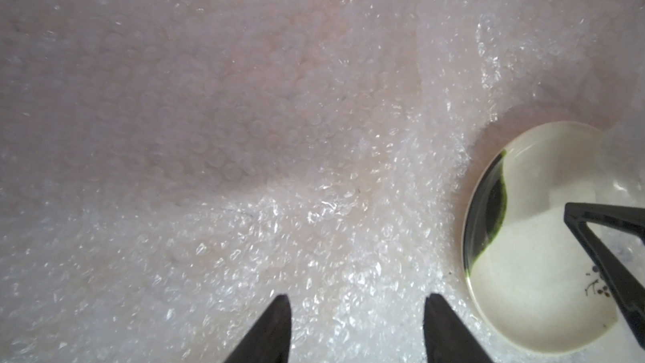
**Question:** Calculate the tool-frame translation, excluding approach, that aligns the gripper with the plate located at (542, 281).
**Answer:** Right 139 millimeters, then down 80 millimeters

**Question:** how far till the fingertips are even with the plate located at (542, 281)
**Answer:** 78 millimeters

